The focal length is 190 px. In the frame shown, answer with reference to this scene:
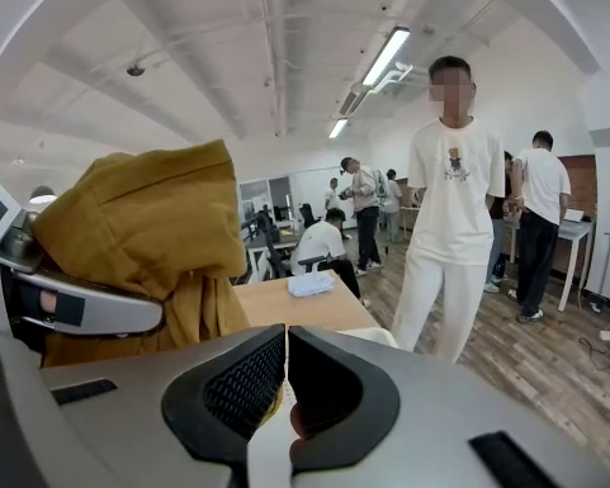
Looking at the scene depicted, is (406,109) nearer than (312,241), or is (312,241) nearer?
(312,241)

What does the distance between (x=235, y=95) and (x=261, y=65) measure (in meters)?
0.974

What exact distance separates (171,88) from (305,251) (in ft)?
11.557

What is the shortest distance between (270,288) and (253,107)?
13.693 feet

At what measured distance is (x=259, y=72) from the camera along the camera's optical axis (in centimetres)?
238.0

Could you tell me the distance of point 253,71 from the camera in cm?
232.2

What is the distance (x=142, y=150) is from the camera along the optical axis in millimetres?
3853

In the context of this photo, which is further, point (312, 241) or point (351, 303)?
point (312, 241)

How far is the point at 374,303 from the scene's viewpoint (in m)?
2.026

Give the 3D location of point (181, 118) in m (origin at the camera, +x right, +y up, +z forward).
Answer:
(-2.715, 2.801, 3.240)

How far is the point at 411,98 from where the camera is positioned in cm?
312.2

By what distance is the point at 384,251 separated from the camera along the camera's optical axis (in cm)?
345.5

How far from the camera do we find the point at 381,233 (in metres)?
4.702

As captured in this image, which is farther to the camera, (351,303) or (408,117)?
(408,117)

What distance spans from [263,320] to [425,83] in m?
3.934

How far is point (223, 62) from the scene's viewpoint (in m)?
1.958

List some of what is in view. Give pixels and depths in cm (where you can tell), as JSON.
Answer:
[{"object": "garment", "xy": [151, 230]}, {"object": "folded white cloth", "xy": [310, 282], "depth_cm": 94.5}]

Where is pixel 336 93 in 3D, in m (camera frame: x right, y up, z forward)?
(0.717, 3.104, 3.286)
